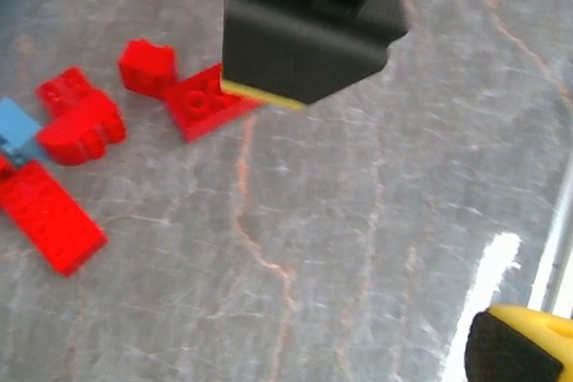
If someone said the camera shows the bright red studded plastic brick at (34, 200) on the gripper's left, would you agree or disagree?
agree
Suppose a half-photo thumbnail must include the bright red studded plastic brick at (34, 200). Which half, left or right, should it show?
left
